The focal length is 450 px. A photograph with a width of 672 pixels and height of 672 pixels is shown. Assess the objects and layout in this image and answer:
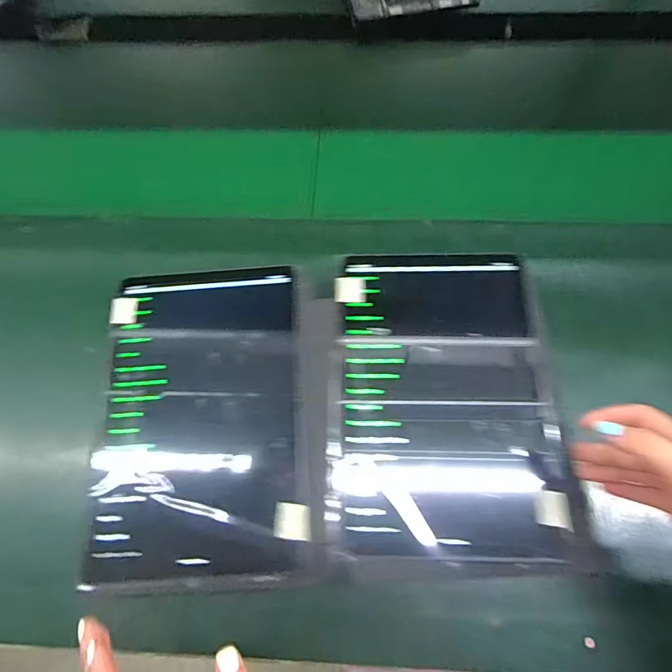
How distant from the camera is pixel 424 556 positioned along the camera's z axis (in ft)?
1.055

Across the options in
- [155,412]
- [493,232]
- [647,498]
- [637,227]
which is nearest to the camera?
[647,498]

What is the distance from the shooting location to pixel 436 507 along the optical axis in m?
0.331

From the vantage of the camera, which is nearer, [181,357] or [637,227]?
[181,357]

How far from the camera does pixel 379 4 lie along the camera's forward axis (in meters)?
0.588

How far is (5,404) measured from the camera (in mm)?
724

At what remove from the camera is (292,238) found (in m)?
0.469

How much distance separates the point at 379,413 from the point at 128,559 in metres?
0.216

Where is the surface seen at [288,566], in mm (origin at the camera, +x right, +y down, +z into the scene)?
(-35, 169, 330)

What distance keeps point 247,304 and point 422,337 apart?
15.7 cm

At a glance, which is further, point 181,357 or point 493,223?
point 493,223

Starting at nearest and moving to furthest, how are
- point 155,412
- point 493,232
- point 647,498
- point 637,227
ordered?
point 647,498 < point 155,412 < point 493,232 < point 637,227

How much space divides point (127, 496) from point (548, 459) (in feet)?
1.061

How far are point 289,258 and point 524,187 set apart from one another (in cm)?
47.8

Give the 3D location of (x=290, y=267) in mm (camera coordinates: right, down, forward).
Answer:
(-41, -63, 410)

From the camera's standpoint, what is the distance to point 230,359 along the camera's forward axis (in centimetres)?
38.4

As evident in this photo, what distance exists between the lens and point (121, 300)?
0.405 m

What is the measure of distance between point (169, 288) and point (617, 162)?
637 mm

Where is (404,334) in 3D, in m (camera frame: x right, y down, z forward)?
(0.059, -0.001, 0.388)

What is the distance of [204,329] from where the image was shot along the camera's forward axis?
0.395 meters

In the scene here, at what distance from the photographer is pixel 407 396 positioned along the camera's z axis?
36.7 cm

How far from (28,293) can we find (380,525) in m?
0.688

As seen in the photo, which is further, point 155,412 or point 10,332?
point 10,332
